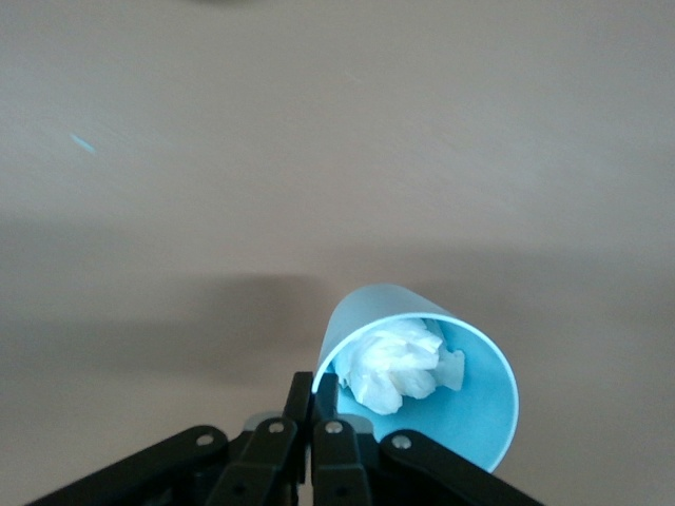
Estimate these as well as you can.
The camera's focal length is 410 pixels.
the cup located at (464, 412) distance from viewpoint = 7 inches.
the crumpled white tissue located at (396, 364) camera range = 8 inches.
pixel (507, 24) distance to camera = 12 inches.
direct distance the crumpled white tissue located at (396, 364)–pixel (120, 193) = 8 inches.
3D dist pixel (420, 463) to the cup located at (464, 412) = 3 inches.
